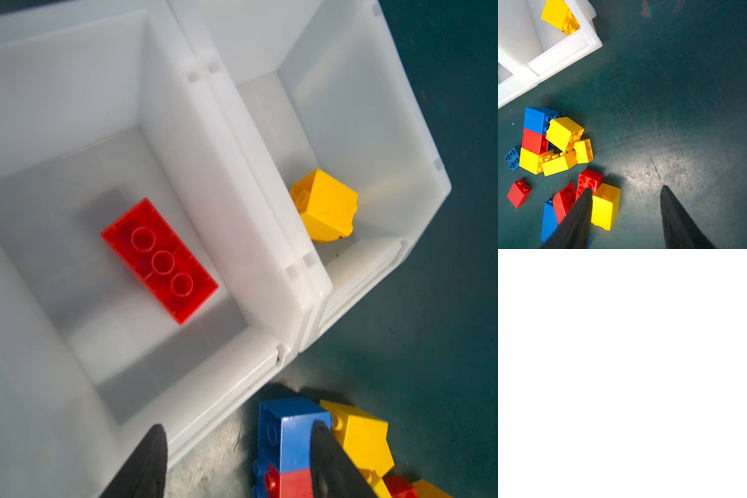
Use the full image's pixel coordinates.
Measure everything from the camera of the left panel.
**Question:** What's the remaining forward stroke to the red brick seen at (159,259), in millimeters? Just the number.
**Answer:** 81

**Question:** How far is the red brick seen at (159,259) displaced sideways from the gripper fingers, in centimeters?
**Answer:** left 4.2

